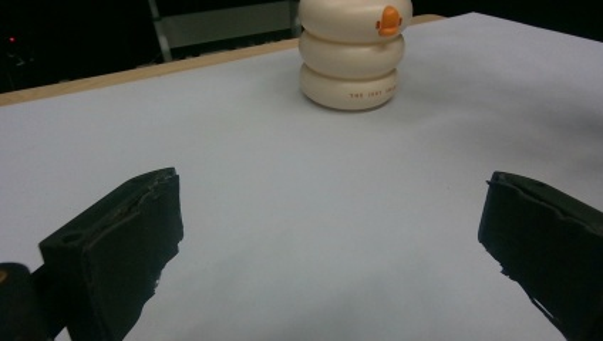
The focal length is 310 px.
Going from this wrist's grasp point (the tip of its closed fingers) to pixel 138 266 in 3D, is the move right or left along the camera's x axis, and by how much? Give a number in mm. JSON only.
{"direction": "left", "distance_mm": 46}

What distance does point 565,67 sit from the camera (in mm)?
390

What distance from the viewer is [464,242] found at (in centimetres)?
18.5

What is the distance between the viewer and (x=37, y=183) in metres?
0.226

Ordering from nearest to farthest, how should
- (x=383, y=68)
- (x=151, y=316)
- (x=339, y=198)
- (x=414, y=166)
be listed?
(x=151, y=316)
(x=339, y=198)
(x=414, y=166)
(x=383, y=68)

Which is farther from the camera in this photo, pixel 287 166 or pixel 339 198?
pixel 287 166

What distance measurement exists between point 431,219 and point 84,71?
1.840 meters

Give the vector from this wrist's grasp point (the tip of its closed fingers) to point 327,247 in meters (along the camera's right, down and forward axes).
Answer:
(0.006, 0.038, 0.069)

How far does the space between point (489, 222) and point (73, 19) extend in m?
1.839

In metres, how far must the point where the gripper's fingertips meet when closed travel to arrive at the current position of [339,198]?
0.102

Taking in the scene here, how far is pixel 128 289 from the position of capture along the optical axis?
0.065 m

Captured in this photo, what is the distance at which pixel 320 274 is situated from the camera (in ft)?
0.553

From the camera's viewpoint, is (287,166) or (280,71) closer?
(287,166)

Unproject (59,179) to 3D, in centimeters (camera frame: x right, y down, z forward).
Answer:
(-18.2, 0.7, 22.9)

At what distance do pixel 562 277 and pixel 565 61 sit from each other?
0.474 m

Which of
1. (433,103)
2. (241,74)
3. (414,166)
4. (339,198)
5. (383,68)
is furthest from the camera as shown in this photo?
(241,74)

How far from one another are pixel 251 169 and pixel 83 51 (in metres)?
1.693

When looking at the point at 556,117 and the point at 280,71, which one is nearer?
the point at 556,117

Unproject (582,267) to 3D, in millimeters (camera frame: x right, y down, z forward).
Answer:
(57, 20, 62)

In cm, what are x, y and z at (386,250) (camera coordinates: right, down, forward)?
(4.9, 4.7, 18.1)

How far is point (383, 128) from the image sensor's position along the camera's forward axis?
11.12 inches

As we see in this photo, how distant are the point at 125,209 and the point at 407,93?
32.5cm

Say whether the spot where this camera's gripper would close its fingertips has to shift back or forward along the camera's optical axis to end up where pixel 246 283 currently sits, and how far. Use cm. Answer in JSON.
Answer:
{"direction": "forward", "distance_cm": 5.1}

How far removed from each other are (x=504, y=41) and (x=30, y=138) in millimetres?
604

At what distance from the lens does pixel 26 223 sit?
19.7 centimetres

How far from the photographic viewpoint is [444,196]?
0.214m

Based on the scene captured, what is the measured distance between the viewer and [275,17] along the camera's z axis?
1735 mm
